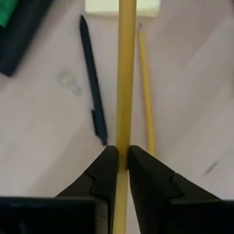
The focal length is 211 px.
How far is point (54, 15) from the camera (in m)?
0.228
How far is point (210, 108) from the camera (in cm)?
23.5
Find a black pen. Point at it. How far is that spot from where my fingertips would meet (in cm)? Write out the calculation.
Where the fingertips would meet: at (116, 156), depth ≈ 11.0 cm
Black pen: at (91, 77), depth ≈ 22.8 cm
Forward = object depth − fingertip depth = 22.8 − 11.0 = 11.8 cm
Right of the fingertips ≈ -1.5 cm
Down from the fingertips ≈ -6.4 cm
Distance = √(forward² + right² + down²) = √(11.8² + (-1.5)² + (-6.4)²) = 13.5 cm
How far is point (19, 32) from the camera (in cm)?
22.0
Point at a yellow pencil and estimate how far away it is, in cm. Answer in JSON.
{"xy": [124, 77], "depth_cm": 8.9}
